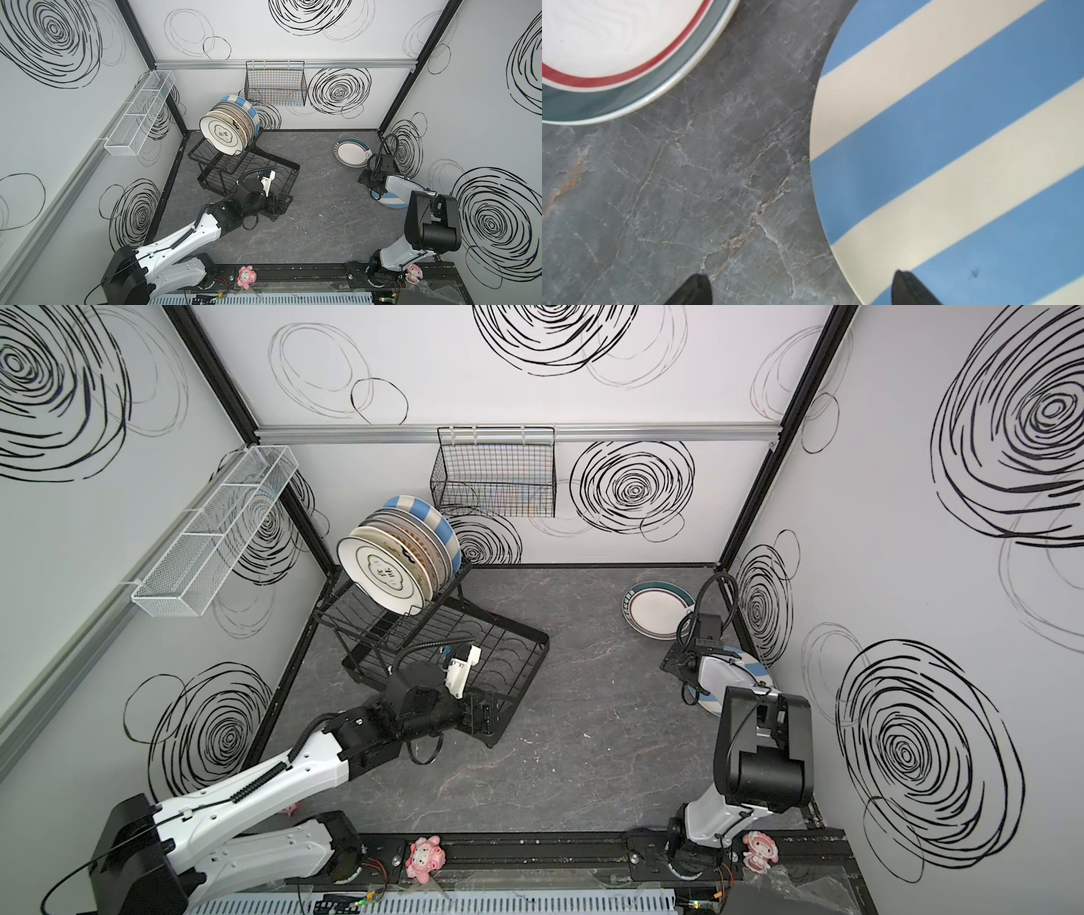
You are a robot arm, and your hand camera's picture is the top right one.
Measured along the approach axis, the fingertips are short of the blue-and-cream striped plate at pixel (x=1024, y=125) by 4.2 cm.
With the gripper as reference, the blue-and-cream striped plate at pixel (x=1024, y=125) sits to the right.
